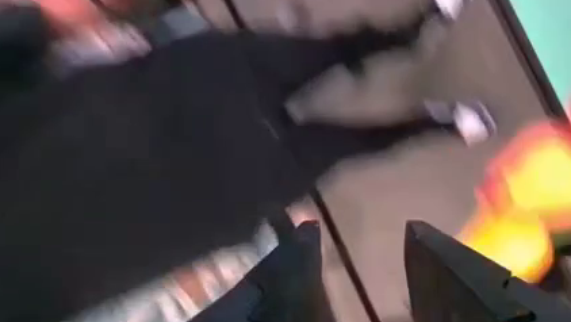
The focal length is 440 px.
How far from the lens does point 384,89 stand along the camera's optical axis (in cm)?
164.5

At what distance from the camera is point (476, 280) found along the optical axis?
7.0 centimetres

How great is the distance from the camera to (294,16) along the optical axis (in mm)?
1972

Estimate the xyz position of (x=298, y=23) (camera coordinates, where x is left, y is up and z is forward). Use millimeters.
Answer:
(-63, 610, 1958)

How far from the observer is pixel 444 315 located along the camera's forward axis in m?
0.077

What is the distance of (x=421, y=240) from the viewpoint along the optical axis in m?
0.089

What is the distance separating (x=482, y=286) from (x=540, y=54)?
1.417 feet

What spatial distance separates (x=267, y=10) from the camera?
2103mm

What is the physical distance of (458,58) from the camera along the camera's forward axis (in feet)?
4.554

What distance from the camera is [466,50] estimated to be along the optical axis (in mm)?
1356

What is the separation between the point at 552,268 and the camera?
17.88 inches

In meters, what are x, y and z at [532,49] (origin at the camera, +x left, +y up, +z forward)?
(-0.250, 0.113, 0.419)

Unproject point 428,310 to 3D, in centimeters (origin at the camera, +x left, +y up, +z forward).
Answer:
(-2.9, -3.0, 8.5)
